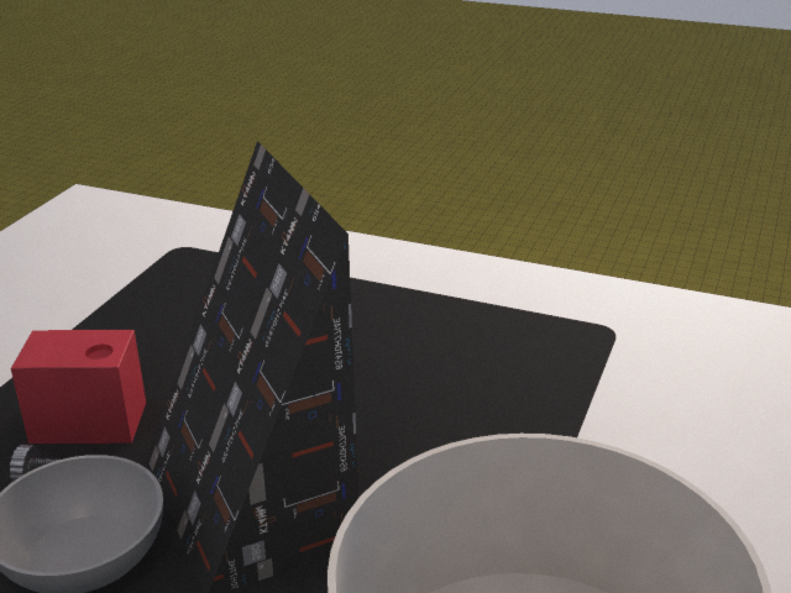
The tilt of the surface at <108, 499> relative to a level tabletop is 50°.
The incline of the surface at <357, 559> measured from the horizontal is 89°.
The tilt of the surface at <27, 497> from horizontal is 69°.
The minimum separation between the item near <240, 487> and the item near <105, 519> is 1.6 cm.
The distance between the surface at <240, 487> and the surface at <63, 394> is 16.6 cm.
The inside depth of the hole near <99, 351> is 0.4 cm.
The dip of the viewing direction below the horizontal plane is 30°.
